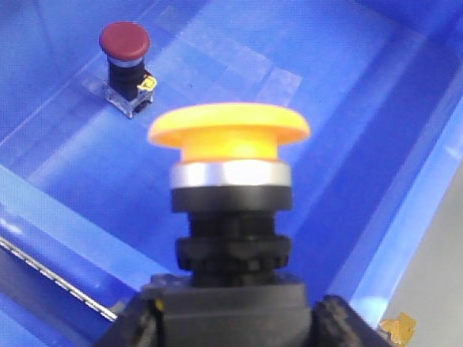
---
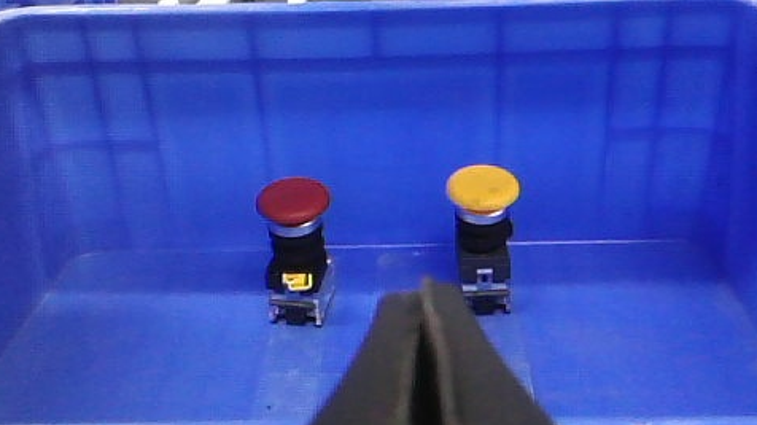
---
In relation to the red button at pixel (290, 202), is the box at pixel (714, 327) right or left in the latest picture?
Right
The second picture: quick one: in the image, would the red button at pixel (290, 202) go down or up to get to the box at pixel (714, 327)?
Down
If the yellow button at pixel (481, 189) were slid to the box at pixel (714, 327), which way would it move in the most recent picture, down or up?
Down
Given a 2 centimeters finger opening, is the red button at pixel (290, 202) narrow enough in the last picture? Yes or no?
No
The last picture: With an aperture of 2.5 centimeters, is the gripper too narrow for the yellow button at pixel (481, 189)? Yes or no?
Yes
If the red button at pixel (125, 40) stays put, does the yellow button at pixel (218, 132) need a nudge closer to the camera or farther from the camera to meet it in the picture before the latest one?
Farther
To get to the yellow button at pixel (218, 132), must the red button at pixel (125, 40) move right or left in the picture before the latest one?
Right
